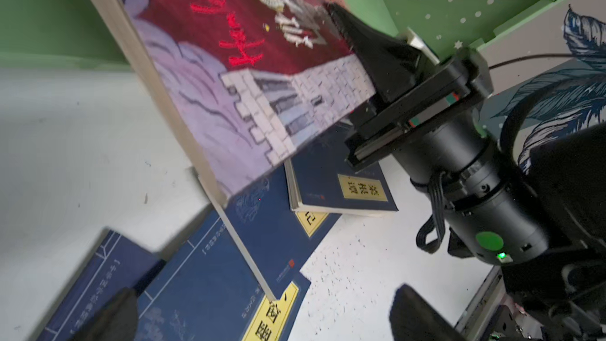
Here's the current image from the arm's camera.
To face the pink-and-red illustrated book at 230,30 head-on, the hand should translate 1 centimetre to the left and 7 centimetres up.
Projected onto the approach axis, the distance from the fingertips to the pink-and-red illustrated book at 230,30 comes to 7 centimetres.
